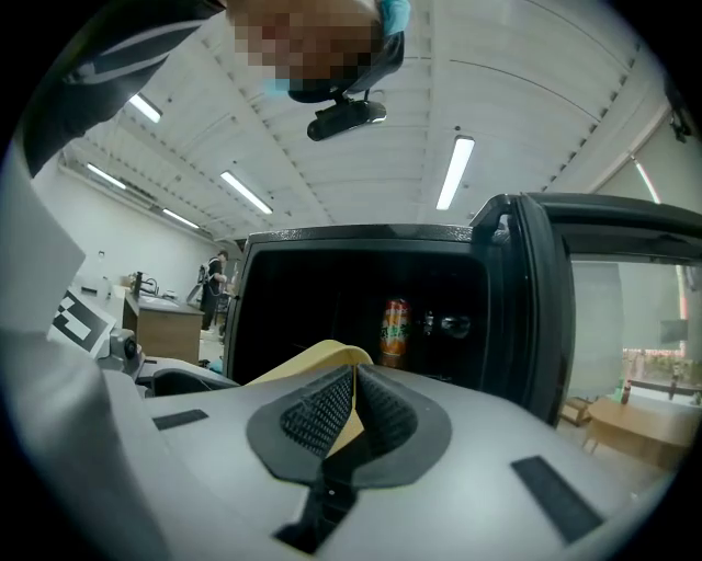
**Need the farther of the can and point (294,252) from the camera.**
The can is farther.

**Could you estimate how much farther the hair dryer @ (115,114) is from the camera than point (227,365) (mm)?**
The camera can't see the hair dryer from here.

